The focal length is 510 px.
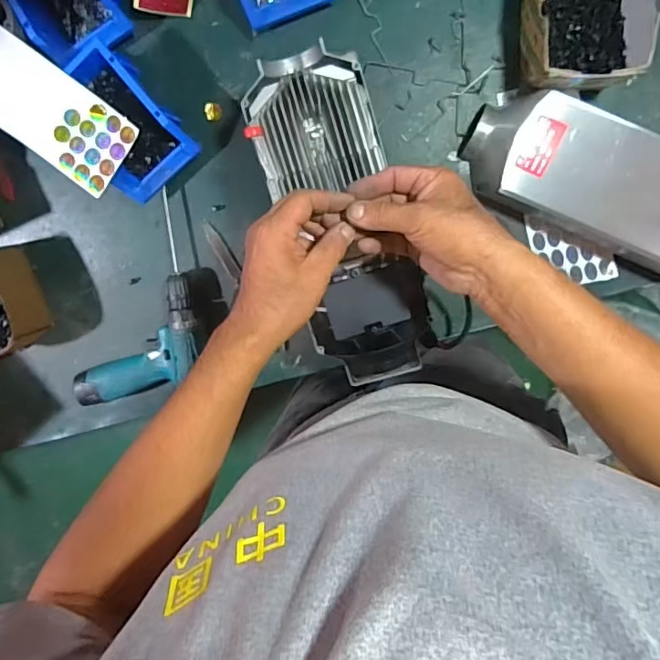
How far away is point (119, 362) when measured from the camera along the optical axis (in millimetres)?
710

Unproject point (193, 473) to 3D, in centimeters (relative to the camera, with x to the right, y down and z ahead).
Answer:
(-10.5, 10.3, 39.8)

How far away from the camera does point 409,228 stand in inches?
15.84

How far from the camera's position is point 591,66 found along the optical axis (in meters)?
0.57

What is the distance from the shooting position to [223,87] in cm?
64.2

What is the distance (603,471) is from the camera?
0.30 metres

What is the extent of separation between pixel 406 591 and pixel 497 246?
252 mm

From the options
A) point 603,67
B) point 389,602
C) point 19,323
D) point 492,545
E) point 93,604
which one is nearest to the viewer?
point 389,602

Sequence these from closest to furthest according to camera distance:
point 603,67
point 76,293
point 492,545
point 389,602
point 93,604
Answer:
1. point 389,602
2. point 492,545
3. point 93,604
4. point 603,67
5. point 76,293

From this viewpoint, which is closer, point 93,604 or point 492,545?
point 492,545

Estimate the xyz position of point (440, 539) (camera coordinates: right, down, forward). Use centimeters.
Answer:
(4.6, 8.5, 23.8)

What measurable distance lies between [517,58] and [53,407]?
81.9cm

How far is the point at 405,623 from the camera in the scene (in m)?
0.20

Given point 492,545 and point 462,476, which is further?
point 462,476

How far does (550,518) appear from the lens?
0.24 meters

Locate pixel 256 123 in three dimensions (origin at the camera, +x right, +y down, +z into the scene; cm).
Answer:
(-7.5, -21.1, 48.1)

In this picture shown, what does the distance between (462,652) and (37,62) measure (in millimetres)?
716

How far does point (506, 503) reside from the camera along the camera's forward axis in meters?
0.26

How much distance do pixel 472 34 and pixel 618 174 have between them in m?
0.25

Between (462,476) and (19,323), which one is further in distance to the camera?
(19,323)

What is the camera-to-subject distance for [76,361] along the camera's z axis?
29.88 inches

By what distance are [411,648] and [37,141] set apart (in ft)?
2.16

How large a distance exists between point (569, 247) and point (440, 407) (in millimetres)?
392
